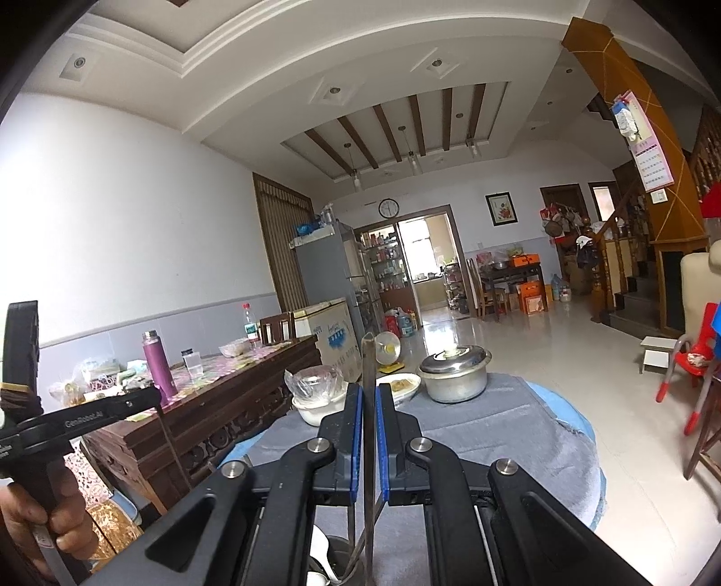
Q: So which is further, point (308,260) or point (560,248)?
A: point (560,248)
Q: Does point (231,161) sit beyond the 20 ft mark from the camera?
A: no
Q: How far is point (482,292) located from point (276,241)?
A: 11.1 ft
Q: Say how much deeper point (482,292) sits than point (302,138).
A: 5.9 ft
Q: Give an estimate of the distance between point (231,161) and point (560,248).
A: 17.5 ft
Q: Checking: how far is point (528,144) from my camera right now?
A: 12.5 ft
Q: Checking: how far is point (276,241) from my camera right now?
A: 10.2 ft
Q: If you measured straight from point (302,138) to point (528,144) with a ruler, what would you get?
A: 13.7 ft
